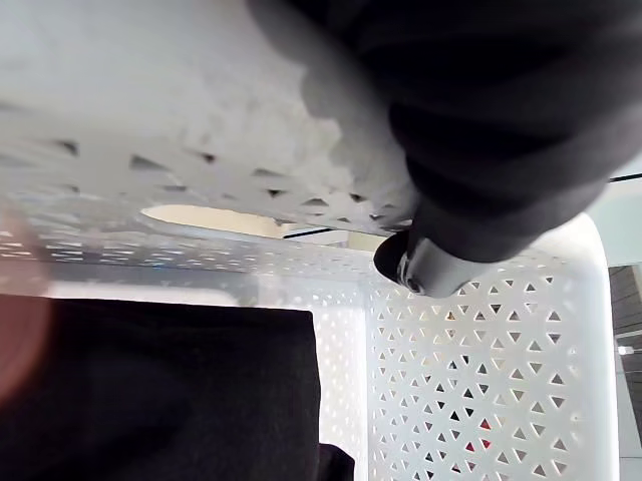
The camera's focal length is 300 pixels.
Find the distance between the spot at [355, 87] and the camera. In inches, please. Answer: 1.8 in
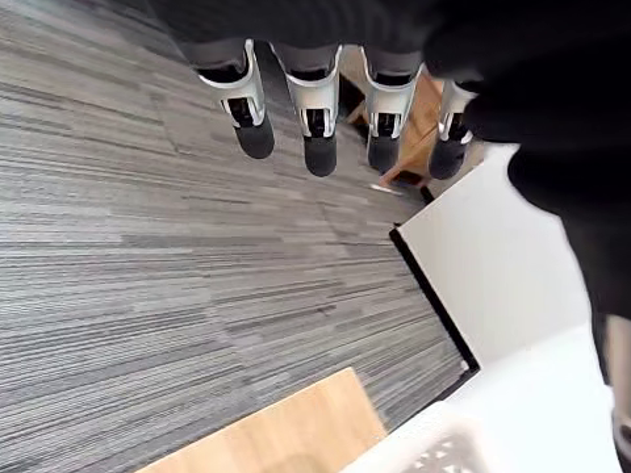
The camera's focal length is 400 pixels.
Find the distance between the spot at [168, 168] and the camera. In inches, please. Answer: 38.1 in
